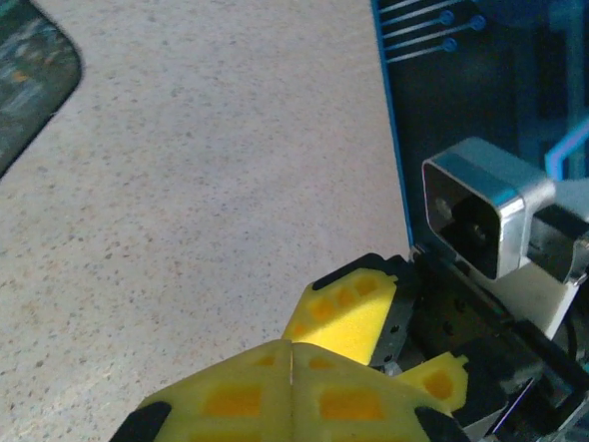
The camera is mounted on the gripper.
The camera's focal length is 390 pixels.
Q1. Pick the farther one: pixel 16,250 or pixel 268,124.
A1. Pixel 268,124

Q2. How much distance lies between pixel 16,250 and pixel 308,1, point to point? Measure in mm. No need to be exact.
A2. 386 mm

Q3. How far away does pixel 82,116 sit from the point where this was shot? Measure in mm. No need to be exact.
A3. 235 mm

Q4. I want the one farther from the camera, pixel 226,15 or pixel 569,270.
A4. Pixel 226,15

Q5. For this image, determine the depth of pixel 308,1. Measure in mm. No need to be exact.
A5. 433 mm

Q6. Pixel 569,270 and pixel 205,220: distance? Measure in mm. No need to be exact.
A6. 246 mm

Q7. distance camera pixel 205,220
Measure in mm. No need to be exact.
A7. 312 mm

